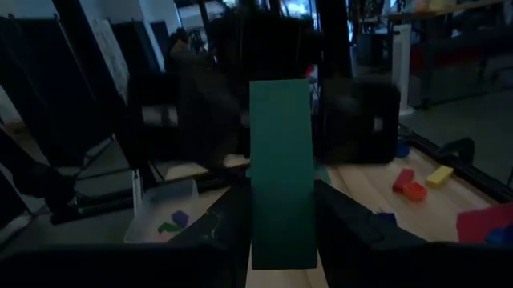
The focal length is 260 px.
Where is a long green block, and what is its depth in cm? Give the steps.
Location: (284, 247)
Endpoints: (282, 81), (284, 268)
Size in pixels = √((284 − 282)² + (268 − 81)²) = 187 px
Physical size ≈ 7.0 cm
Distance from the camera = focal length × physical size ÷ size in pixels = 260 × 7.0 ÷ 187 = 9.7 cm
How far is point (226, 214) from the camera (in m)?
0.073
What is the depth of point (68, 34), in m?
0.519
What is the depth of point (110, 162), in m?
3.115
